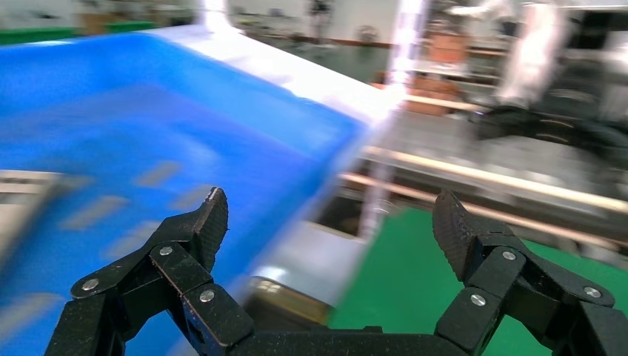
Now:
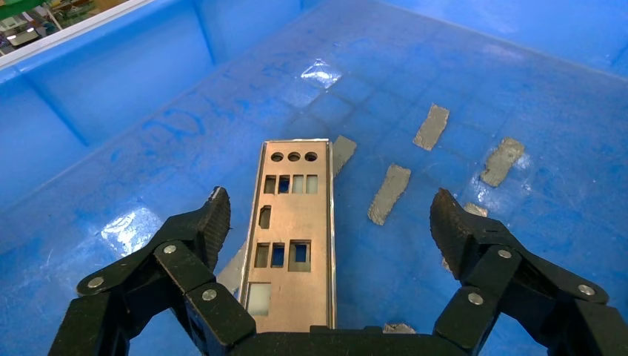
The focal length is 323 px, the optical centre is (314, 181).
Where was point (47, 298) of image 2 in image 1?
out of view
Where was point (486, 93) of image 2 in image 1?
[245, 160]
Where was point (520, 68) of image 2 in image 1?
[278, 148]
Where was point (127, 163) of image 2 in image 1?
out of view
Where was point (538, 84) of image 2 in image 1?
[283, 158]
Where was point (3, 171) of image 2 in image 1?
out of view
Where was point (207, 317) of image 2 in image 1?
on the gripper
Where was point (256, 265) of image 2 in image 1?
out of view
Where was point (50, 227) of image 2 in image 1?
out of view
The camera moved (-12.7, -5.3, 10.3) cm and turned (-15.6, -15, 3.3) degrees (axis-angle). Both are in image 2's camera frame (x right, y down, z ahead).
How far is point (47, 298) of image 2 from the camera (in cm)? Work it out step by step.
Same point in image 1: out of view, so can't triangulate
Estimated depth ≈ 18.0 cm
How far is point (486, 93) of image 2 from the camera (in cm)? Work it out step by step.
Same point in image 1: (245, 160)
Lens distortion: small
Without the rotation = (245, 160) rotated by (15.6, 15, -3.3) degrees = (326, 71)
Disparity in x = 326 - 486 = -160 px
Pixels from centre = 326 - 314 = 12 px
Depth = (focal length * move right - pixels from centre * move ahead) / disparity = (323 * (-12.7) - 12 * 10.3) / (-160) = (-4102.1 - 123.6) / (-160) = -4225.7 / (-160) = 26.4 cm
